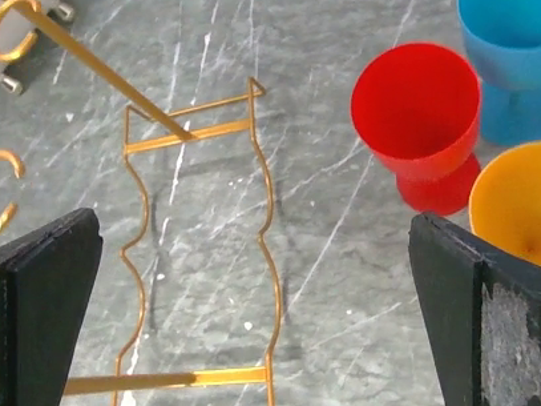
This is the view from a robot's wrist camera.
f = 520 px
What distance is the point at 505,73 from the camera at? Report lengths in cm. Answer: 34.5 centimeters
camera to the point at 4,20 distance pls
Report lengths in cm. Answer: 61.0 centimeters
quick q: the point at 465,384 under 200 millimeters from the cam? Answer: Yep
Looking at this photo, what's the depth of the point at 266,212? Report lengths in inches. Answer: 20.9 inches
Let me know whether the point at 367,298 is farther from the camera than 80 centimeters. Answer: Nope
